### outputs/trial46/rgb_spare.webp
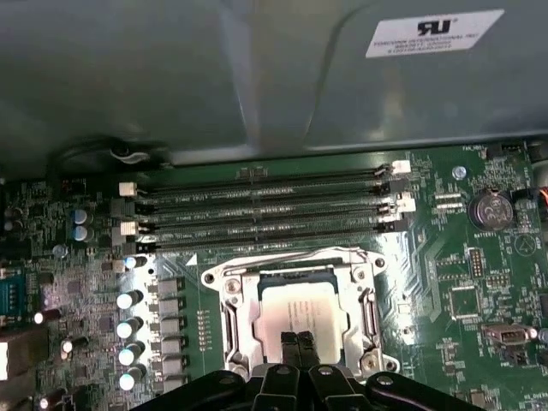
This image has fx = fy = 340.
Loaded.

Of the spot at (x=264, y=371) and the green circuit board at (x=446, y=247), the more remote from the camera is the green circuit board at (x=446, y=247).
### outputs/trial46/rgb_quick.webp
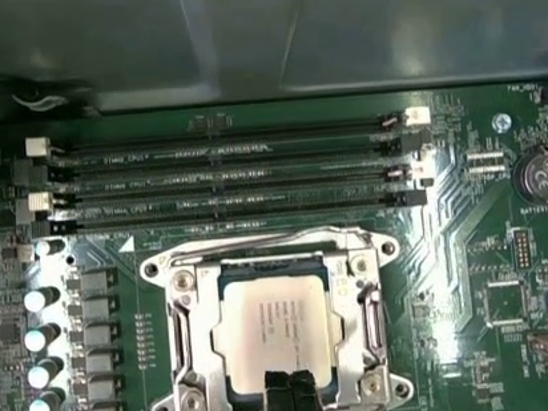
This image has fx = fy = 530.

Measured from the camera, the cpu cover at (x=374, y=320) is 21cm away.
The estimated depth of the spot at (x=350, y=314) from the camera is 21cm.
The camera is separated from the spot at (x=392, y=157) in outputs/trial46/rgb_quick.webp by 21cm.
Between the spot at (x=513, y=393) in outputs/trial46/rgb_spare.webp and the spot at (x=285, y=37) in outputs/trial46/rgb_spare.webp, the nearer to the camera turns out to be the spot at (x=285, y=37) in outputs/trial46/rgb_spare.webp.
